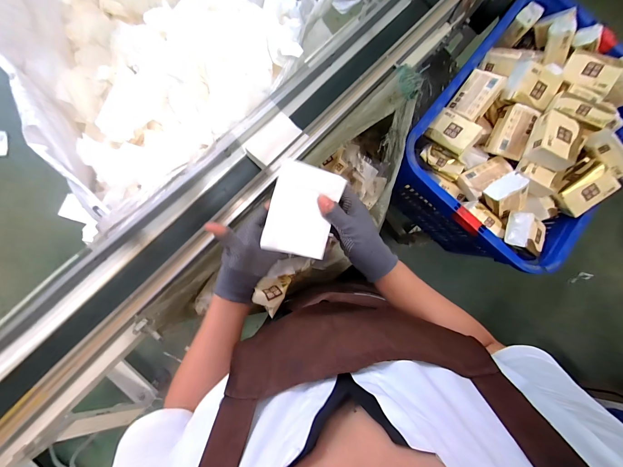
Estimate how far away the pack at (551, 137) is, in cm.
67.8
